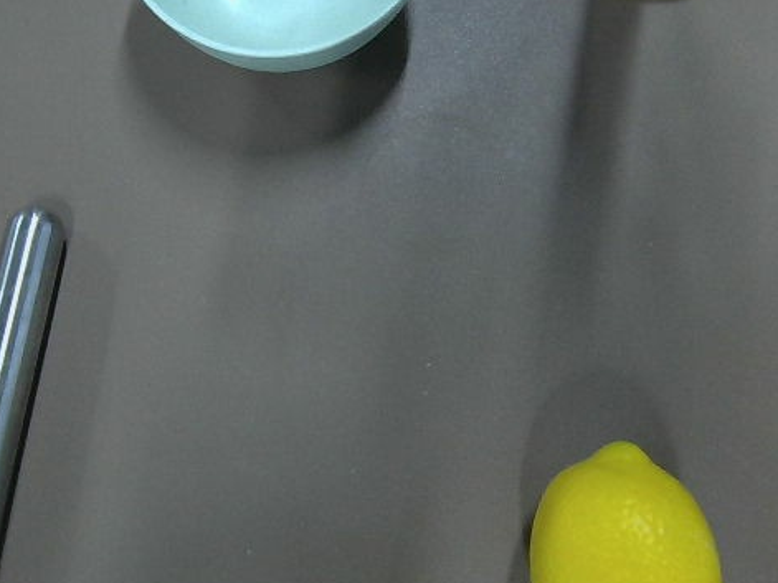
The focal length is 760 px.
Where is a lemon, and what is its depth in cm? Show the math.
Location: (623, 550)
Edges: (531, 537), (712, 537)
Size in pixels = 712 − 531 = 181 px
Real size ≈ 6.0 cm
Distance = focal length × real size ÷ size in pixels = 760 × 6.0 ÷ 181 = 25.2 cm
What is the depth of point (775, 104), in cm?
34.6
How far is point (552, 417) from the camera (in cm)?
32.0
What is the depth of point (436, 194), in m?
0.344
